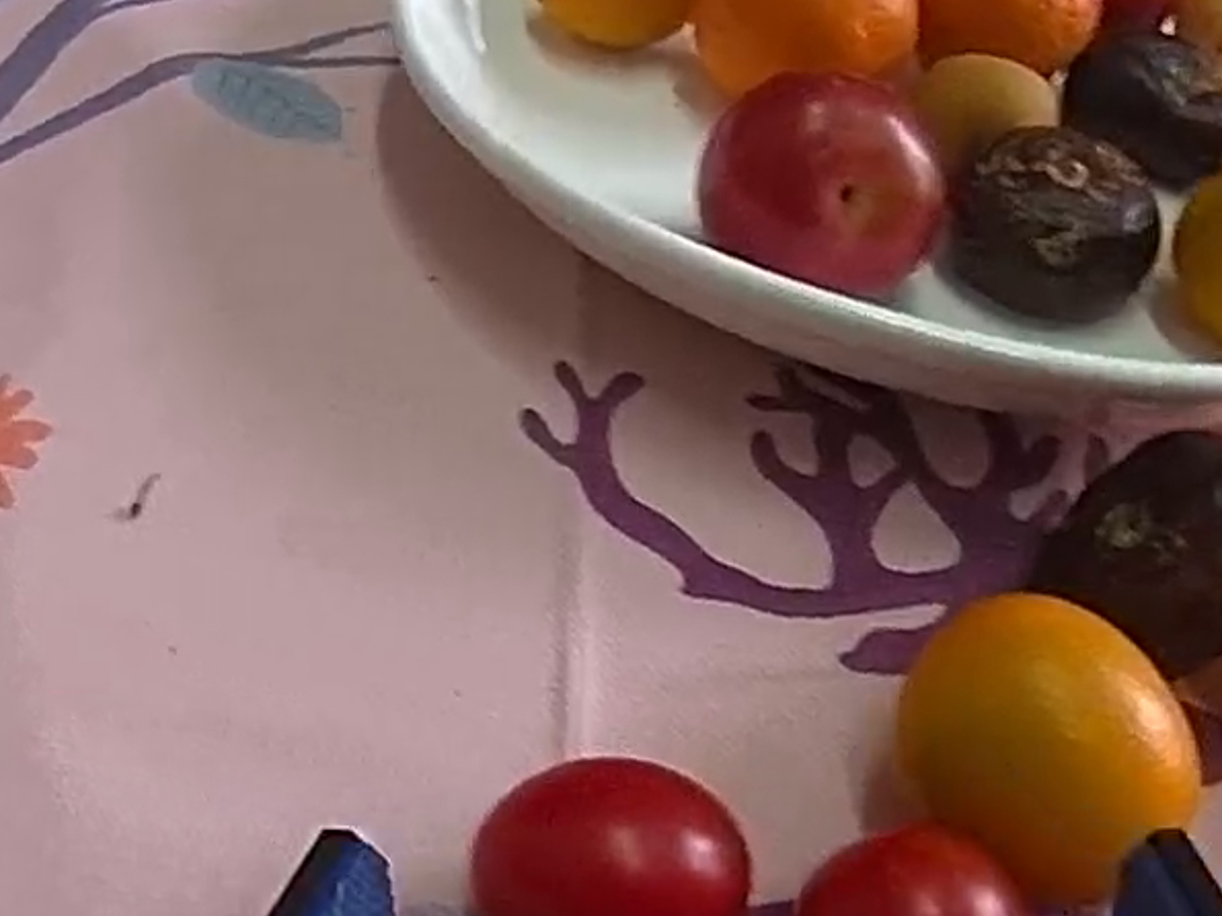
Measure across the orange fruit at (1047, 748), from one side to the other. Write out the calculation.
True size ≈ 3.0 cm
Opposite edges: (982, 842), (1125, 636)
Size in the image = √((1125 − 982)² + (842 − 636)²) = 251 px
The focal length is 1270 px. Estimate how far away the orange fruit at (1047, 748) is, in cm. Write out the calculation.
Depth = focal length × true size ÷ size in the image = 1270 × 3.0 ÷ 251 = 15.2 cm
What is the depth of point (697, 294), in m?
0.187
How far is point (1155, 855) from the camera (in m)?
0.111
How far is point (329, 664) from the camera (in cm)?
17.0
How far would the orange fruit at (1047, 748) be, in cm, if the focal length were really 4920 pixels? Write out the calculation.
Depth = focal length × true size ÷ size in the image = 4920 × 3.0 ÷ 251 = 58.8 cm
